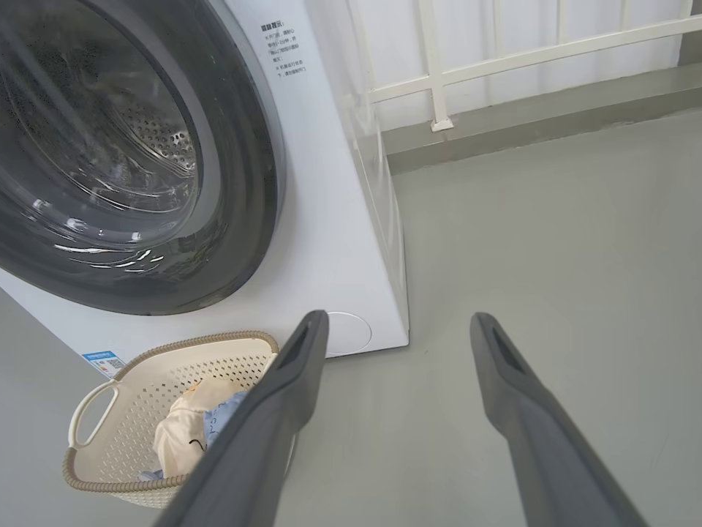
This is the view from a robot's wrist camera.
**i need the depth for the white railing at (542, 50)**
Approximately 97.3 cm

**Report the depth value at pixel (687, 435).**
Approximately 35.7 cm

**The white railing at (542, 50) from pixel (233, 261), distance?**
Approximately 106.5 cm

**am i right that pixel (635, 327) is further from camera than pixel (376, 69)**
No

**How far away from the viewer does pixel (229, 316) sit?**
Approximately 56.4 cm

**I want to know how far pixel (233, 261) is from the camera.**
Approximately 44.0 cm

